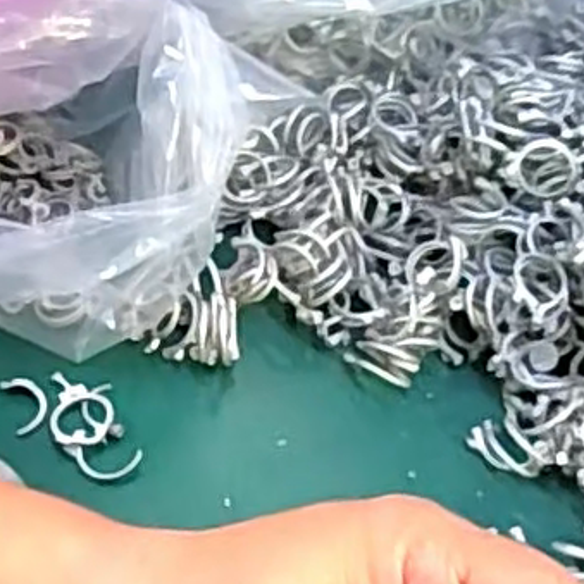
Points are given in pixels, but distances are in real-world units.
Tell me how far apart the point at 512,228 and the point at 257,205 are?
0.338 feet

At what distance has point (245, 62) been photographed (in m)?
0.421

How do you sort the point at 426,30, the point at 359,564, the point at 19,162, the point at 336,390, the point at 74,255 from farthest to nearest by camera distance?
the point at 426,30 → the point at 19,162 → the point at 336,390 → the point at 74,255 → the point at 359,564

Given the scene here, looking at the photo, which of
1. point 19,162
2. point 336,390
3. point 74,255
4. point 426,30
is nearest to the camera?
point 74,255

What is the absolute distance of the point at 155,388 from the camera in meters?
0.404

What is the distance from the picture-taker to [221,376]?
0.411 metres

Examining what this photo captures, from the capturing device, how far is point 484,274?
0.417m

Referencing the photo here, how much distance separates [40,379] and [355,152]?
0.549ft

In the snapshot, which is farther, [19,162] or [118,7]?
[19,162]

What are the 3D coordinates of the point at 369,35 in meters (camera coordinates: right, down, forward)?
(0.037, -0.123, 0.510)

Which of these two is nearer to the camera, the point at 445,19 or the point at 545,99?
the point at 545,99

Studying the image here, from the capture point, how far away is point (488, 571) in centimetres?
22.0

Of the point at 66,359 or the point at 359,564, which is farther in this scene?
the point at 66,359

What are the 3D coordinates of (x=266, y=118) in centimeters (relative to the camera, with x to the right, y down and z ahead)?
(-1.1, -7.5, 46.0)

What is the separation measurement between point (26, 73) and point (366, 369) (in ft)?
0.560

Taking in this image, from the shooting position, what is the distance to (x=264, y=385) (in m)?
0.414

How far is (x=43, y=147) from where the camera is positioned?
18.37 inches

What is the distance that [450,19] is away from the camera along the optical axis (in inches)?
21.05

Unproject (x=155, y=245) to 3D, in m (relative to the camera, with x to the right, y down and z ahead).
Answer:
(-0.047, -0.016, 0.370)

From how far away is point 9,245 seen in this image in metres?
0.373

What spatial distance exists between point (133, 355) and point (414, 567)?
0.671ft

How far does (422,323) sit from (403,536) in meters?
0.183

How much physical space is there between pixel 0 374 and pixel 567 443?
206mm
